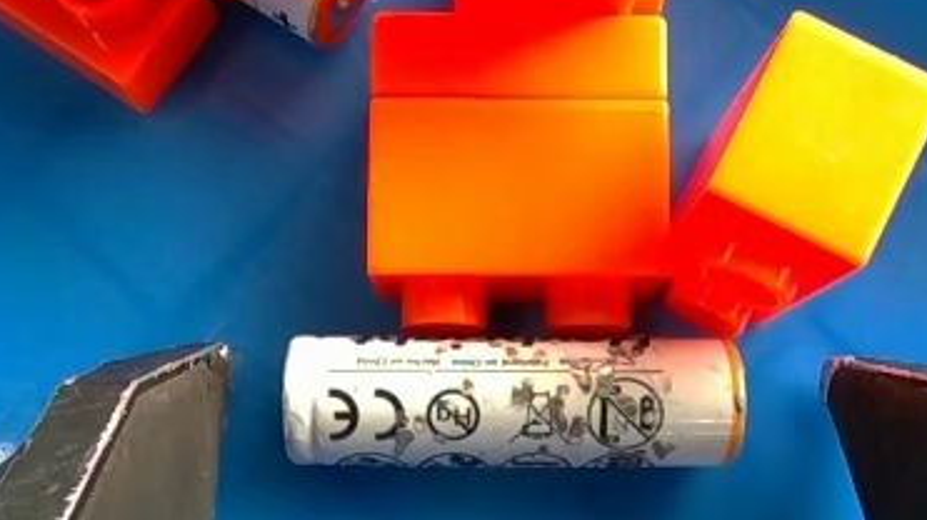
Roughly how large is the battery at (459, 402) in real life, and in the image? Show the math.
True span ~ 4.7 cm
Endpoints: (283, 401), (745, 404)
Span in pixels = sqrt((745 - 283)**2 + (404 - 401)**2) = 462 px
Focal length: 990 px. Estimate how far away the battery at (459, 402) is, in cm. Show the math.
Distance from the camera = focal length * true span / span in pixels = 990 * 4.7 / 462 = 10.1 cm
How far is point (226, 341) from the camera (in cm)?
11.6
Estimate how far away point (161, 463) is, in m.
0.081
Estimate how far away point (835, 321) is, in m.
0.116
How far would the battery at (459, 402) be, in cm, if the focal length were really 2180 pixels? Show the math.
Distance from the camera = focal length * true span / span in pixels = 2180 * 4.7 / 462 = 22.2 cm
